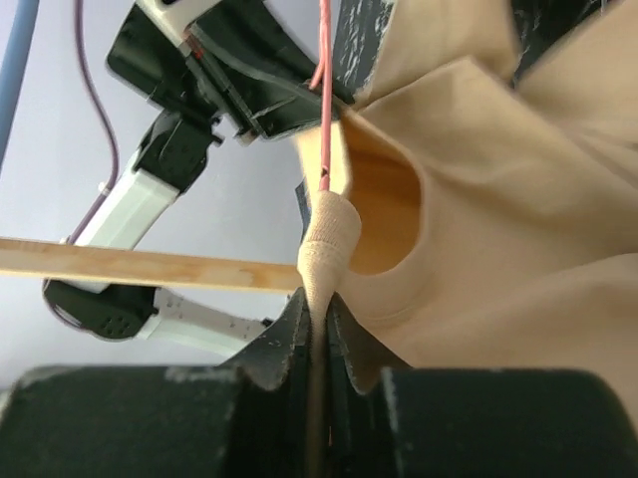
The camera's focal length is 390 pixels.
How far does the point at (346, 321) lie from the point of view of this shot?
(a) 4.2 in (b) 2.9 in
a

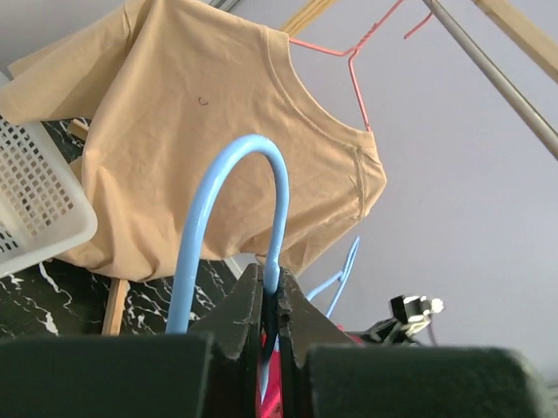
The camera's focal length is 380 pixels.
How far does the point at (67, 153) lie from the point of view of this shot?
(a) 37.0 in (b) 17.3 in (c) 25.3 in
c

